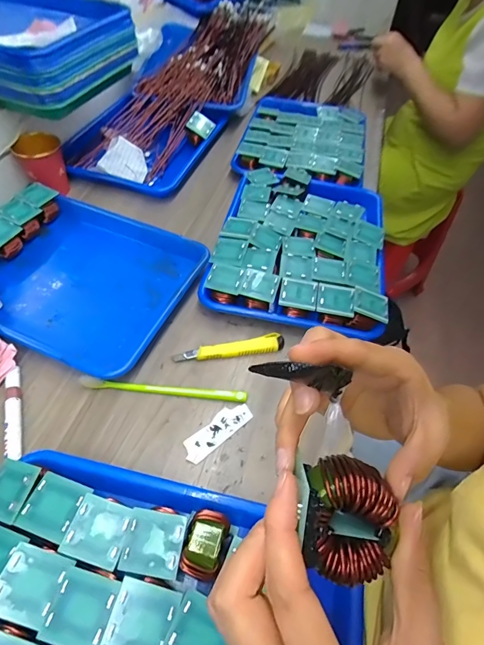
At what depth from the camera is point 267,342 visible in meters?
0.464

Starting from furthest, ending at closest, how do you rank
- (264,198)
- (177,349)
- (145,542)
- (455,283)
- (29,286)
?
1. (455,283)
2. (264,198)
3. (29,286)
4. (177,349)
5. (145,542)

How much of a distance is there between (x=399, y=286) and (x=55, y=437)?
1.403 metres

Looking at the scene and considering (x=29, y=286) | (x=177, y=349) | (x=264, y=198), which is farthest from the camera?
(x=264, y=198)

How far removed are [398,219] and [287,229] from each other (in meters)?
0.740

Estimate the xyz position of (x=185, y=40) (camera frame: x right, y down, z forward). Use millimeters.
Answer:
(-167, -831, 1069)

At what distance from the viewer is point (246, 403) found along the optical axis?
416 millimetres

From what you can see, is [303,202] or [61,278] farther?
[303,202]

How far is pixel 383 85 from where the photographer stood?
1131 millimetres

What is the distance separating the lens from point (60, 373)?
0.433m

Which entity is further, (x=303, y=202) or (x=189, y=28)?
(x=189, y=28)

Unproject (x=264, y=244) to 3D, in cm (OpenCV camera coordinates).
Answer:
(3.2, -11.1, 52.2)

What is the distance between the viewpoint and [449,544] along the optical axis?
0.851ft

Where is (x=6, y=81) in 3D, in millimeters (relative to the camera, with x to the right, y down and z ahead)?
(-331, -338, 511)

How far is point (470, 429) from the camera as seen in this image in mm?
319

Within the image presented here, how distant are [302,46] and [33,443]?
1753 mm

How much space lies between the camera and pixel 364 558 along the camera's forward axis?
0.155 metres

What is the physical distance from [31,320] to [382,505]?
0.469m

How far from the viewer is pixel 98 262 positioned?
55.3 centimetres

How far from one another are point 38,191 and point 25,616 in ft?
1.805

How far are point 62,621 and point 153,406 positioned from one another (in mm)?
196

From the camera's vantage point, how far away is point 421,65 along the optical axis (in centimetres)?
102.3

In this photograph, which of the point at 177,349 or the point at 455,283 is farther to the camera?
the point at 455,283
